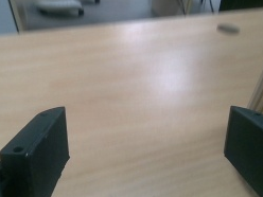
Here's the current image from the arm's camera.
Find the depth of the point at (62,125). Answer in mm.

92 mm from the camera.

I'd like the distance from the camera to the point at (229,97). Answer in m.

That's 0.337 m.

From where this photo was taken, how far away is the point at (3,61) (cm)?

About 36.7 cm.

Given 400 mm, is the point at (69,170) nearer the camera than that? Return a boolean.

true

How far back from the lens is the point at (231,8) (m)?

It's 1.426 m away.

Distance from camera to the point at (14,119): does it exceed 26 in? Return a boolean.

false

